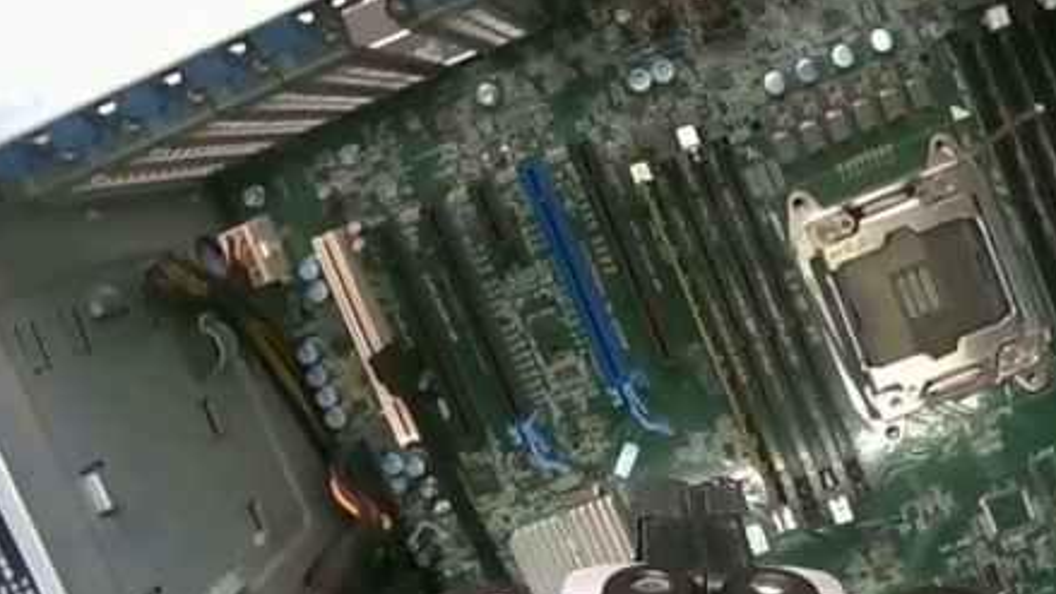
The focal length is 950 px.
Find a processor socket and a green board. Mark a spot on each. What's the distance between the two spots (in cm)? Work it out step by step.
Processor socket: pixel (910, 268), depth ~ 35.3 cm
Green board: pixel (1001, 489), depth ~ 35.8 cm
Offset in the image plane ~ 9.2 cm
Depth offset = 35.8 - 35.3 = 0.5 cm
Distance = sqrt(offset in the image plane**2 + depth offset**2) = sqrt(9.2**2 + 0.5**2) = 9.2 cm
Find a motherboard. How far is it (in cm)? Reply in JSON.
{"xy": [792, 229], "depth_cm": 35.5}
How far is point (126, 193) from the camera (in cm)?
31.3
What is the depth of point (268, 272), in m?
0.348
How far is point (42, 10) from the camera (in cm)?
38.6
